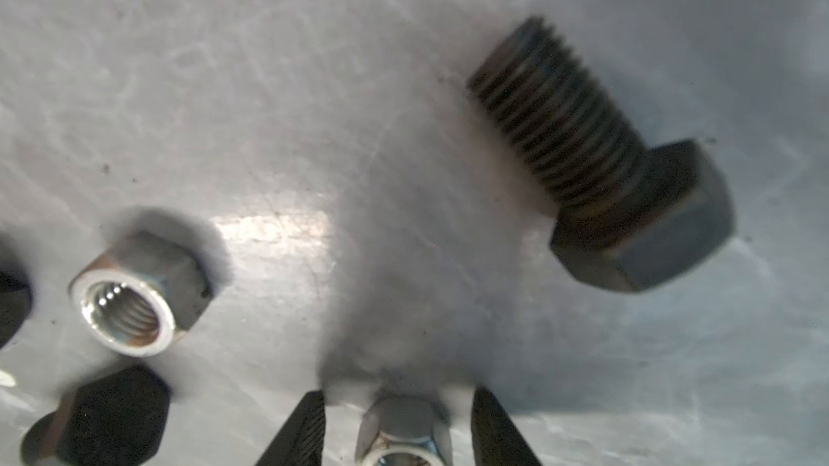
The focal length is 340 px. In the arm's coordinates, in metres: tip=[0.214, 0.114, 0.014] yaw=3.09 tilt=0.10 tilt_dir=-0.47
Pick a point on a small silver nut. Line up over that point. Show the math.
Small silver nut: at (405, 445)
Where the gripper would land: (394, 410)
Error right in the image ≈ 0.003 m
Error up in the image ≈ -0.001 m
Image right, in the arm's axes = (cos(yaw), sin(yaw)) = (cos(3.09), sin(3.09)) = (-0.999, 0.052)
Image up, in the arm's axes = (-sin(yaw), cos(yaw)) = (-0.052, -0.999)
Move = error right × image right + error up × image up = 0.003 × (-0.999, 0.052) + (-0.001) × (-0.052, -0.999) = (-0.003, 0.001) m
Goal = tip + move = (0.214, 0.114) + (-0.003, 0.001) = (0.211, 0.115) m
Distance to move = √((-0.003)² + 0.001²) = 0.003 m
Lined up to begin with (within 0.02 m)? 0.003 < 0.02, so yes
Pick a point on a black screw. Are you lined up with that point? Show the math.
Black screw: at (603, 156)
Where the gripper would land: (394, 410)
Error right in the image ≈ 0.032 m
Error up in the image ≈ 0.071 m
Image right, in the arm's axes = (cos(yaw), sin(yaw)) = (cos(3.09), sin(3.09)) = (-0.999, 0.052)
Image up, in the arm's axes = (-sin(yaw), cos(yaw)) = (-0.052, -0.999)
Move = error right × image right + error up × image up = 0.032 × (-0.999, 0.052) + 0.071 × (-0.052, -0.999) = (-0.036, -0.069) m
Goal = tip + move = (0.214, 0.114) + (-0.036, -0.069) = (0.178, 0.045) m
Distance to move = √((-0.036)² + (-0.069)²) = 0.078 m
Lined up (within 0.02 m)? 0.078 ≥ 0.02, so no
